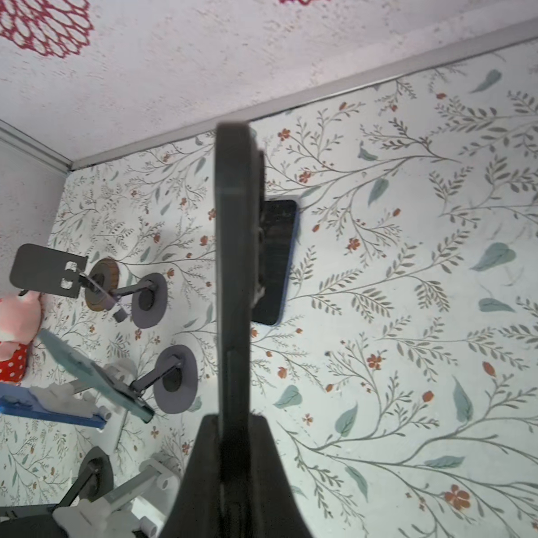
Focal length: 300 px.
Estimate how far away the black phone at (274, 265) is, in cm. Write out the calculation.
Real size ≈ 14.5 cm
Endpoints: (269, 325), (281, 199)
Size in the image = √((281 - 269)² + (325 - 199)²) = 127 px
Distance = focal length · real size / size in the image = 300 · 14.5 / 127 = 34.3 cm
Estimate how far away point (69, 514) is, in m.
0.303
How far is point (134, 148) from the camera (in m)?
0.644
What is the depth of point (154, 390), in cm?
42.8
